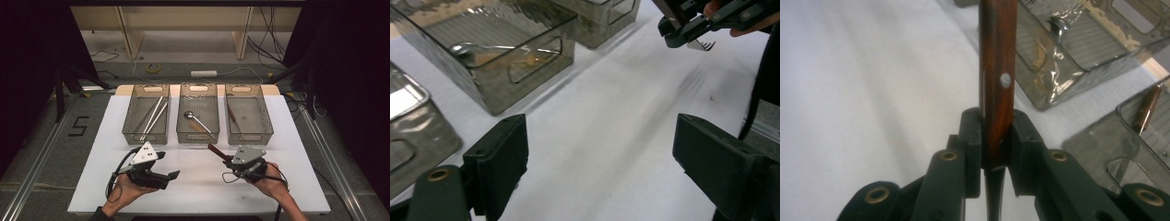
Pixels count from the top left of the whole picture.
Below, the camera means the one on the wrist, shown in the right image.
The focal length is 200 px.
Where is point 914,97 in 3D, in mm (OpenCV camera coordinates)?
(-61, -14, 204)

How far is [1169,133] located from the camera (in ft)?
0.897

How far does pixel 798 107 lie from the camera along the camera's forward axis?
17.0cm

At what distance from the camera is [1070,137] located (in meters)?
0.228

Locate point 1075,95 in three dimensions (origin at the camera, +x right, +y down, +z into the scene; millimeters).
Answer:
(126, -19, 251)

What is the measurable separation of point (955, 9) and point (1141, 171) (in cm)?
28.3

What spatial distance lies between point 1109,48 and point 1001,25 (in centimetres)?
35.6

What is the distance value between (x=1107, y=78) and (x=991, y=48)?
0.869ft

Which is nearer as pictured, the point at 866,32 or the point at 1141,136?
the point at 866,32

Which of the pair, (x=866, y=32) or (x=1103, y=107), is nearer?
(x=866, y=32)

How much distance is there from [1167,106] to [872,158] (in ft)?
1.329

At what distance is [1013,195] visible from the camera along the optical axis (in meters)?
0.180

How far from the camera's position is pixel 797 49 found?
0.646ft

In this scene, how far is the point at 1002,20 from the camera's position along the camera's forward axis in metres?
0.072

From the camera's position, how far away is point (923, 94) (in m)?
0.208

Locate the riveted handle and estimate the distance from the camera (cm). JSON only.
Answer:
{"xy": [998, 69], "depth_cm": 7.4}

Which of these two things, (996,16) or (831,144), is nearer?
(996,16)

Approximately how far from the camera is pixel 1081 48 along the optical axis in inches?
12.49
